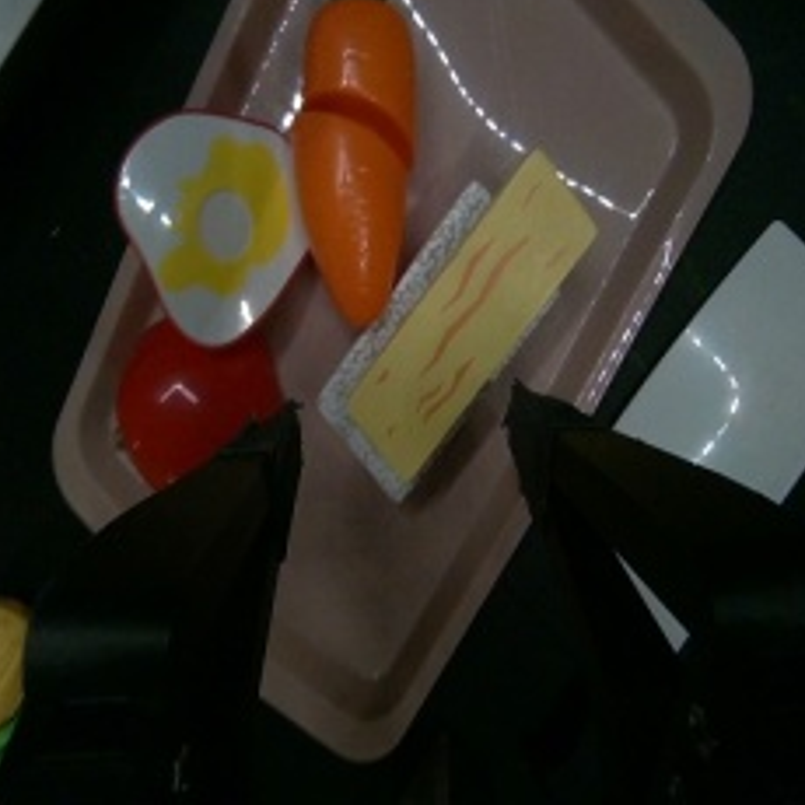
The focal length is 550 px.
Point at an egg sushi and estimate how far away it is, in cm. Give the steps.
Pixel: (460, 323)
Endpoints: (404, 280), (509, 355)
Span in the image = √((509 - 404)² + (355 - 280)²) = 129 px
Physical span ≈ 3.4 cm
Depth = focal length × physical span / span in the image = 550 × 3.4 / 129 = 14.5 cm
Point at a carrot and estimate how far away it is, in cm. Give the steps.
Pixel: (358, 138)
Endpoints: (292, 133), (414, 133)
Span in the image = 414 - 292 = 122 px
Physical span ≈ 3.4 cm
Depth = focal length × physical span / span in the image = 550 × 3.4 / 122 = 15.3 cm
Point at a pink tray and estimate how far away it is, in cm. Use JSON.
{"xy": [684, 85], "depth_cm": 16.8}
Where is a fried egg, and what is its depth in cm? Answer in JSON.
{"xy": [218, 204], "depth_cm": 16.0}
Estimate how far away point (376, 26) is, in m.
0.15
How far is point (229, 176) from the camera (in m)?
0.16
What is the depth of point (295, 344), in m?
0.19
